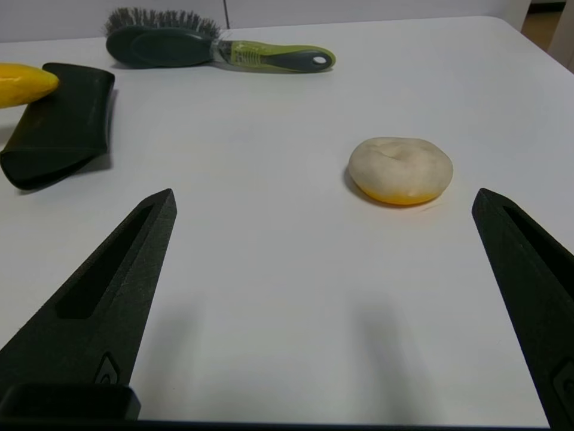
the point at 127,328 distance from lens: 10 centimetres.
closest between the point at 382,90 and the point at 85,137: The point at 85,137.
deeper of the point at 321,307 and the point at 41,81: The point at 41,81.
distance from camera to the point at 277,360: 21 centimetres.
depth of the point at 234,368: 21 centimetres.
